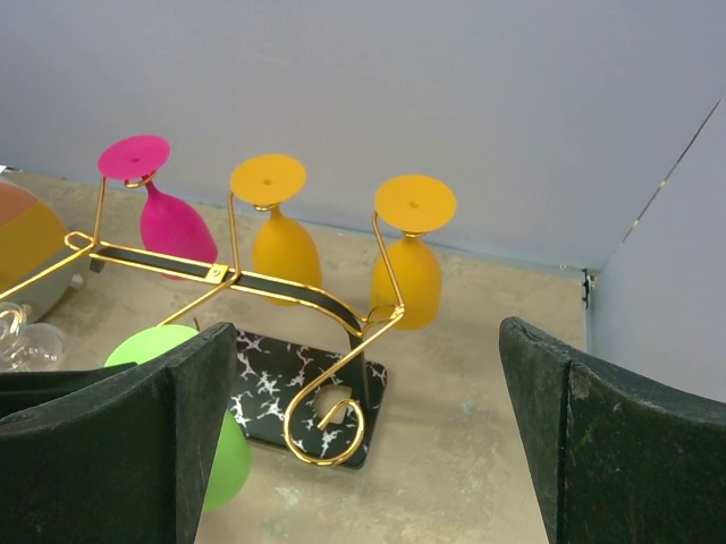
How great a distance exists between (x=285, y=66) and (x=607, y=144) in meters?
0.434

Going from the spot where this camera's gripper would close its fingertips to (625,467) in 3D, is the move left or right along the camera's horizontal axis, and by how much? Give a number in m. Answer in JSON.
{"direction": "right", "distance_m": 0.046}

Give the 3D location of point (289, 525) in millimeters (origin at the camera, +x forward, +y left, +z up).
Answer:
(518, 95, -291)

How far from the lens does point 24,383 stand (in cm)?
26.0

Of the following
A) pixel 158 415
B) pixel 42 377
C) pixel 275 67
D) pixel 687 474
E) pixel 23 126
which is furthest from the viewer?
pixel 23 126

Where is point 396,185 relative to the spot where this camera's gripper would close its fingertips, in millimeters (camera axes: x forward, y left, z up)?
(277, -26, 104)

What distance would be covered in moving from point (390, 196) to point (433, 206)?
41 millimetres

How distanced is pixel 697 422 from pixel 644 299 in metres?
0.601

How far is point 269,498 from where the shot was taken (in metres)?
0.535

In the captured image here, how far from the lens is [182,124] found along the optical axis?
0.710 m

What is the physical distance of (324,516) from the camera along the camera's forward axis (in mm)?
523

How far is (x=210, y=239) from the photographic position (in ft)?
1.941

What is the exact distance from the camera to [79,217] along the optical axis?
81.4 cm

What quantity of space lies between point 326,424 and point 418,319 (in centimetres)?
18.6

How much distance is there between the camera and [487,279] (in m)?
0.721

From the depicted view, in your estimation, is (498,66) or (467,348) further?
(467,348)

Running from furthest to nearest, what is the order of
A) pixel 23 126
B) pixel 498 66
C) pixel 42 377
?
1. pixel 23 126
2. pixel 498 66
3. pixel 42 377

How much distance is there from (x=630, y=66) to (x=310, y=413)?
1.832 feet

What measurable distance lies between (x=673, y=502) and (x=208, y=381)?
106mm

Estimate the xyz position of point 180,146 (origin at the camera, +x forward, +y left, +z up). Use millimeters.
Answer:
(749, 321, 222)

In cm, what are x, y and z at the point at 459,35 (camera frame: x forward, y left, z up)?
(50.9, -10.3, 27.9)

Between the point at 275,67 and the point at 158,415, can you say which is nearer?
the point at 158,415

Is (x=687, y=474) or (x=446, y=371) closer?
(x=687, y=474)

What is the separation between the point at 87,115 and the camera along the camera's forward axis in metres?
0.741

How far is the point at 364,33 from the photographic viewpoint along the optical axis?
1.746ft

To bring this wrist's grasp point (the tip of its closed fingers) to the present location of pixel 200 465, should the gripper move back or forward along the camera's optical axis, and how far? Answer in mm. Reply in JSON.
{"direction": "back", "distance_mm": 33}

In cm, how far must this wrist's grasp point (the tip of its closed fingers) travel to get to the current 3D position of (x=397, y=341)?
51.5
